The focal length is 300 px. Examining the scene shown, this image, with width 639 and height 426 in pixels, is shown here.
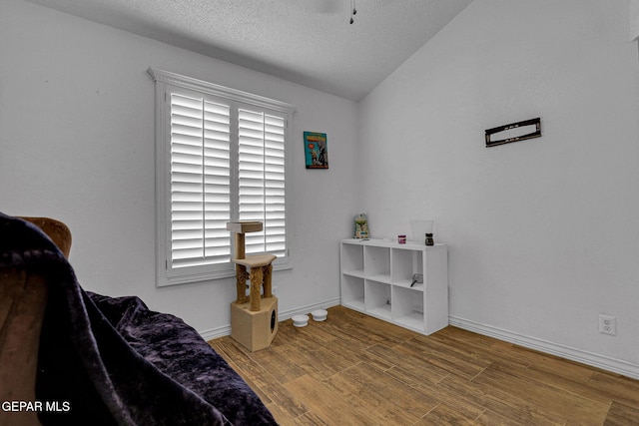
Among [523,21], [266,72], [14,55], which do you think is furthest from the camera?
[266,72]

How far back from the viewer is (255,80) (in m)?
2.83

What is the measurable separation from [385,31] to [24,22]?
104 inches

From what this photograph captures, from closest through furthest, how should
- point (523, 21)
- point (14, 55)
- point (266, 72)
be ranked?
point (14, 55) → point (523, 21) → point (266, 72)

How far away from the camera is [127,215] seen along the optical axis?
216 cm

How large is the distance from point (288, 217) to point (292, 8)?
177cm

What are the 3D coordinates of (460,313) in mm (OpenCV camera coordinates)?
(1306, 932, 2732)

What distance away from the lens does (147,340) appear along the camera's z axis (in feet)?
3.75

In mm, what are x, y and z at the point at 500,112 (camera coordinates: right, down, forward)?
(1522, -847, 2482)

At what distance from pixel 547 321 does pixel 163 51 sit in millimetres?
3623

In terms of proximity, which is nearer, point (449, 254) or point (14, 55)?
point (14, 55)

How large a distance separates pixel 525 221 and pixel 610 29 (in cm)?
137

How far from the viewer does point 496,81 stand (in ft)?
8.21

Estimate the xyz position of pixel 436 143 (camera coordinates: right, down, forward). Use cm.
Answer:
(115, -69, 290)

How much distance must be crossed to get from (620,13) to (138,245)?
3644 millimetres

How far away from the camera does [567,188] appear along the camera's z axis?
2121mm

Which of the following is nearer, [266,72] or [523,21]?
[523,21]

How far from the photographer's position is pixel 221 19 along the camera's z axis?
7.28 feet

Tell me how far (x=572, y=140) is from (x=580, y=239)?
71 cm

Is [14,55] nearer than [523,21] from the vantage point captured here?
Yes

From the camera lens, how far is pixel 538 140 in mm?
2262

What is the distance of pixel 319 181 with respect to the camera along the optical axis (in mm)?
3281

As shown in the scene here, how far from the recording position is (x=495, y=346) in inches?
91.8
